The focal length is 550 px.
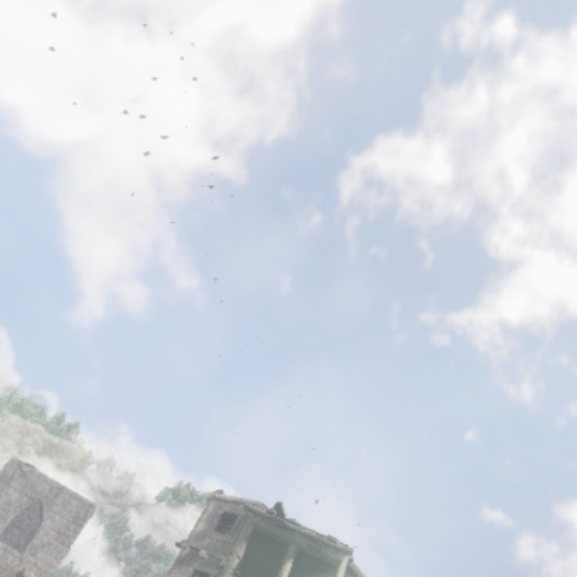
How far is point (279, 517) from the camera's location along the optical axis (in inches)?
971

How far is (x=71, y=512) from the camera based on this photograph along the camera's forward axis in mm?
32372

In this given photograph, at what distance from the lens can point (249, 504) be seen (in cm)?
2542

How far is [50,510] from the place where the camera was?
32.0 m

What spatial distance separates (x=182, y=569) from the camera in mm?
23240

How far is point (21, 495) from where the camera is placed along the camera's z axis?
31.8 meters

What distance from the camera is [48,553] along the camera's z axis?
30753 millimetres

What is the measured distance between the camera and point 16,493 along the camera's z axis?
31781mm

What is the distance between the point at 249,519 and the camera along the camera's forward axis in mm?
24699
